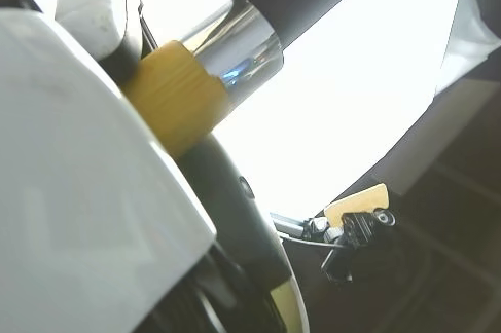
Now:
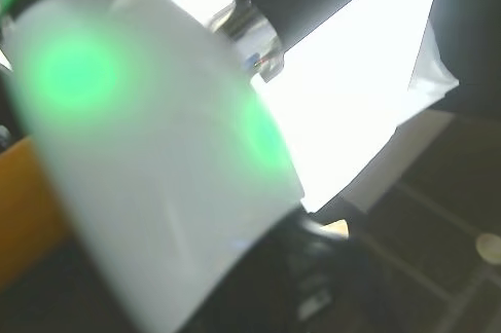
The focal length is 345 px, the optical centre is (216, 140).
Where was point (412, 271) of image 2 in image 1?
[453, 256]
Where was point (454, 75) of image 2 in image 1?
[496, 35]
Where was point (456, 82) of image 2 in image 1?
[499, 43]
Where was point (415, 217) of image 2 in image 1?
[454, 199]
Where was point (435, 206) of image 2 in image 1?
[477, 187]
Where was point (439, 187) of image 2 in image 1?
[480, 167]
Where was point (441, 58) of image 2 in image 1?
[482, 15]
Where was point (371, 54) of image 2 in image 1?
[404, 12]
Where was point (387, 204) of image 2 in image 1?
[423, 186]
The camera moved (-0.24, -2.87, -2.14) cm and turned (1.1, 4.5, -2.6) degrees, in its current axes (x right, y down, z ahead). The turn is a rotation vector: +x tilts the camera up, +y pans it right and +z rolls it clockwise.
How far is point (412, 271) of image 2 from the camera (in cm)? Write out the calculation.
In image 1: (453, 256)
Lens distortion: too large to triangulate
Estimated depth ≈ 205.9 cm
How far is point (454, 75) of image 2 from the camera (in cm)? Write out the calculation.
In image 1: (496, 35)
Lens distortion: too large to triangulate
Estimated depth ≈ 70.2 cm
